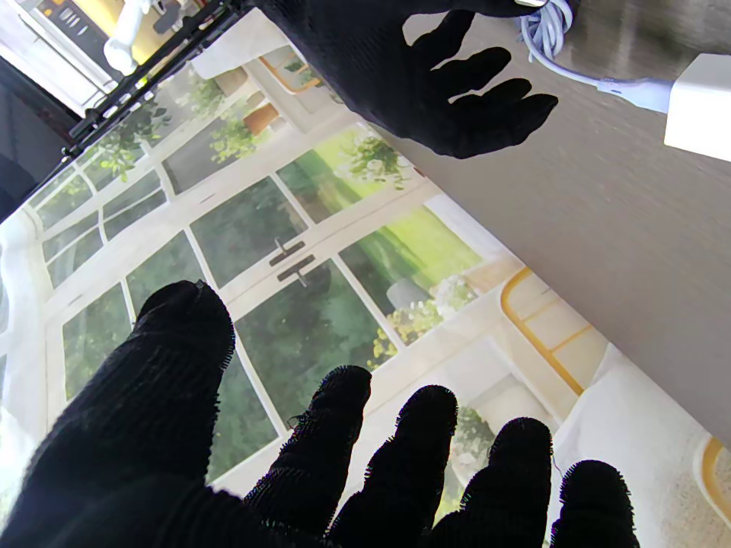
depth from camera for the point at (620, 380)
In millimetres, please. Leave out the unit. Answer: 500
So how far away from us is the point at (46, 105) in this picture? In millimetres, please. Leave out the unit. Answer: 3613
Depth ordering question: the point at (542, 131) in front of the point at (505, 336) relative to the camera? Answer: yes
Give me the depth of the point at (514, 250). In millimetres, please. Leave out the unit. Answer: 606
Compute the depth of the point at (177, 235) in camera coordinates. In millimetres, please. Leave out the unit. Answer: 827
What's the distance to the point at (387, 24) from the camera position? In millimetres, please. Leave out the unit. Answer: 198
